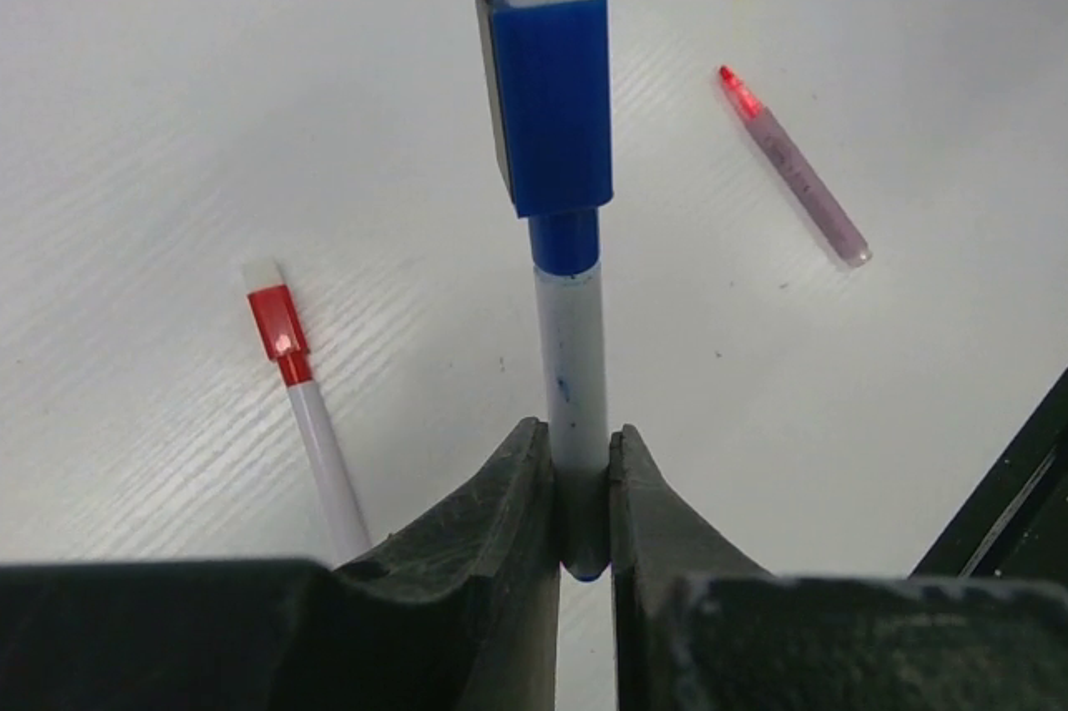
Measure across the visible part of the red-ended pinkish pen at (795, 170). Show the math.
True size ≈ 10.5 cm
Edges: (721, 67), (863, 263)
Size in the image = √((863 - 721)² + (263 - 67)²) = 242 px
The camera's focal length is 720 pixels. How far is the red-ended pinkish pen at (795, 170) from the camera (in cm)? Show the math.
Depth = focal length · true size / size in the image = 720 · 10.5 / 242 = 31.2 cm
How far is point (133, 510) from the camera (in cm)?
23.1
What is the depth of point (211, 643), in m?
0.03
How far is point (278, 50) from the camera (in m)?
0.26
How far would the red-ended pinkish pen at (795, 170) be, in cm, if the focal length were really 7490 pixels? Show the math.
Depth = focal length · true size / size in the image = 7490 · 10.5 / 242 = 325.0 cm
